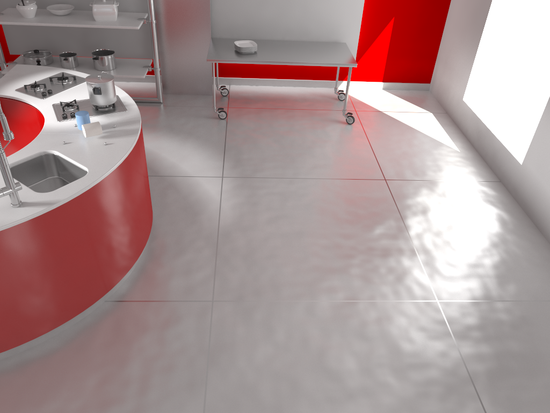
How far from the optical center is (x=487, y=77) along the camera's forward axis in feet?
16.9

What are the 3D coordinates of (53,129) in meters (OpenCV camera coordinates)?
(-1.41, -0.49, 3.05)

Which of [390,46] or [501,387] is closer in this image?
[501,387]

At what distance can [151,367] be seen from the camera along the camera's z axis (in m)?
2.68

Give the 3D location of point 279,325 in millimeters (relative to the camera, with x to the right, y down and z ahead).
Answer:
(28, 740, 2964)

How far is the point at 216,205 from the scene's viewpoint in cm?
396

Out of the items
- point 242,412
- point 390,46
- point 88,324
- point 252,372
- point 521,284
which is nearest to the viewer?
point 242,412

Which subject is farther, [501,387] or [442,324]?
[442,324]

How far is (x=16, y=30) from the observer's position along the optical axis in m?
5.30

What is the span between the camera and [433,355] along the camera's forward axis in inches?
112

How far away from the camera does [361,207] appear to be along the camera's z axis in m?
4.04

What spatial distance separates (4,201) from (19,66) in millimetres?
1995

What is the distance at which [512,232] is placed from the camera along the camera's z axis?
386cm

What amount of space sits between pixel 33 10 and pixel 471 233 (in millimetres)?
4670

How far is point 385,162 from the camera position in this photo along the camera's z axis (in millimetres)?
4676

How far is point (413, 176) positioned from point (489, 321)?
175 centimetres

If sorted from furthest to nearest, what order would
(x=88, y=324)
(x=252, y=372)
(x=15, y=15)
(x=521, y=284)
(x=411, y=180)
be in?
(x=15, y=15)
(x=411, y=180)
(x=521, y=284)
(x=88, y=324)
(x=252, y=372)

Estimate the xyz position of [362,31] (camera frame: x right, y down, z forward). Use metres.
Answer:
(1.06, -2.12, 5.78)

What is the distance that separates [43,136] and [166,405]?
1777 millimetres

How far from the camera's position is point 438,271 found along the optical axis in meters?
3.44

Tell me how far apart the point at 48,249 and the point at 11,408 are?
0.83 meters

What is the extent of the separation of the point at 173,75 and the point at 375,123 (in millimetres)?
2426
